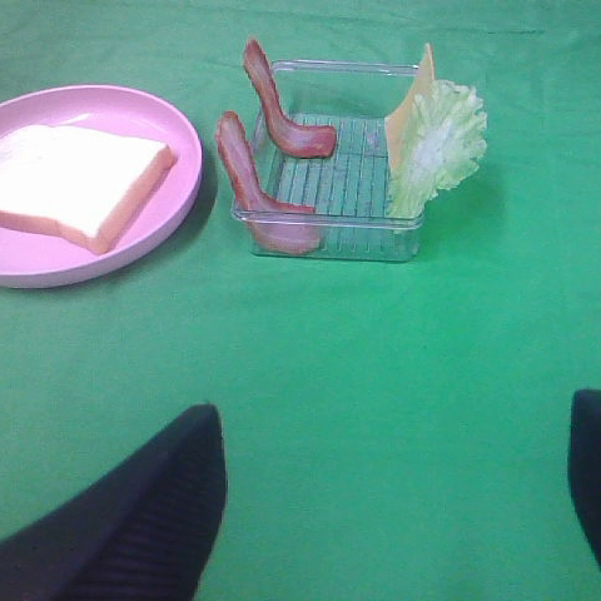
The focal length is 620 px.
sideways move to the bacon strip @ (297, 140) - Left: 2.6 inches
fingertips to the bread slice @ (69, 182) - 16.8 inches
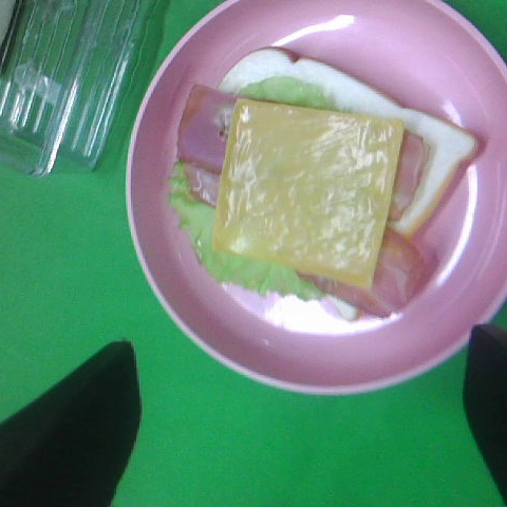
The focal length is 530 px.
sideways move to the plate @ (416, 50) - Right: 2.5 inches
